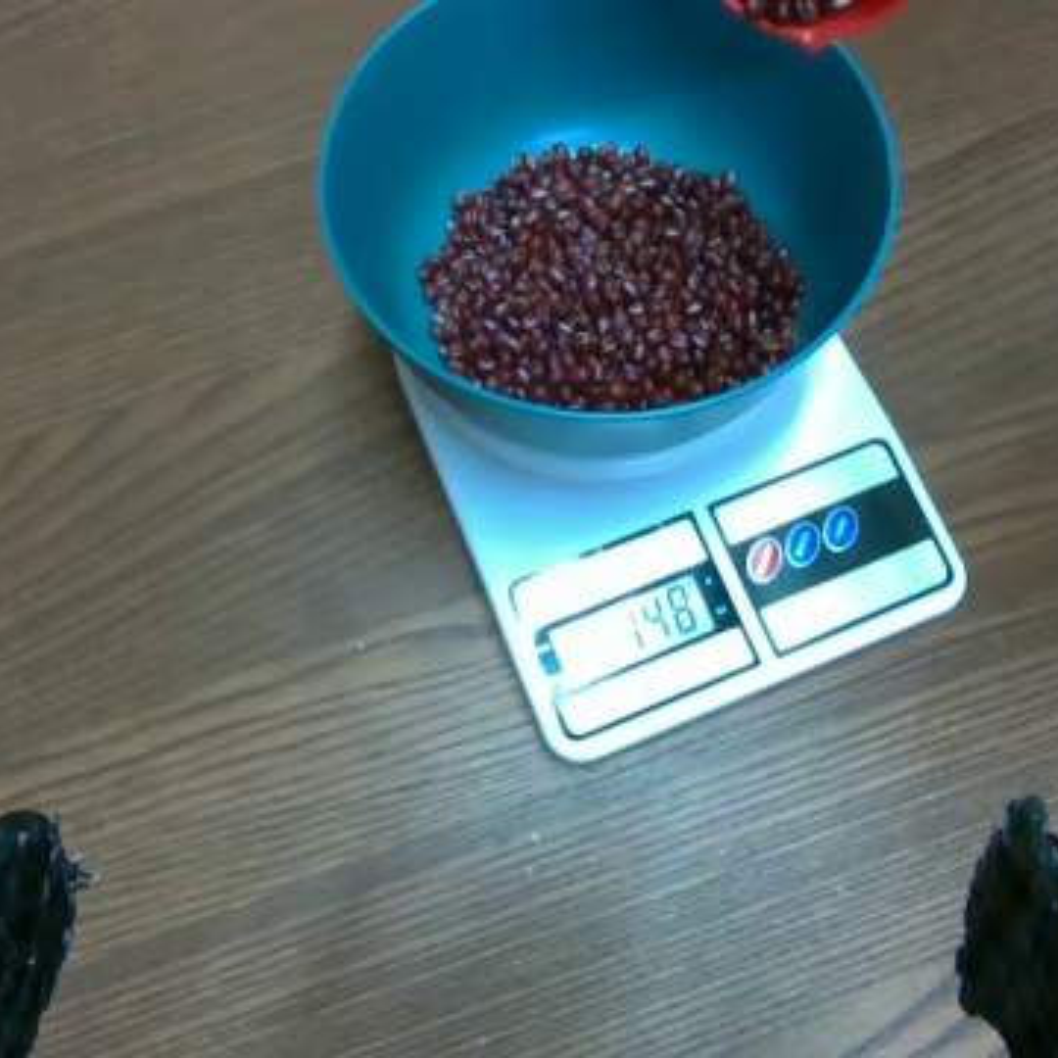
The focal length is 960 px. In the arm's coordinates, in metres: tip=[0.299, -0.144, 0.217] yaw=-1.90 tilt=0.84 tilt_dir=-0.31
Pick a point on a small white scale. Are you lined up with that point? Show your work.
Small white scale: pixel (703, 601)
Going straight down, the gripper lands at: (545, 902)
Error right in the image ~ 0.053 m
Error up in the image ~ 0.093 m
Image right, in the arm's axes = (cos(yaw), sin(yaw)) = (cos(-1.90), sin(-1.90)) = (-0.323, -0.946)
Image up, in the arm's axes = (-sin(yaw), cos(yaw)) = (0.946, -0.323)
Move = error right * image right + error up * image up = 0.053 * (-0.323, -0.946) + 0.093 * (0.946, -0.323) = (0.071, -0.080) m
New position = tip + move = (0.299, -0.144) + (0.071, -0.080) = (0.370, -0.224) m
Length of the move = sqrt(0.071**2 + (-0.080)**2) = 0.107 m
Lined up (within 0.02 m)? 0.107 >= 0.02, so no
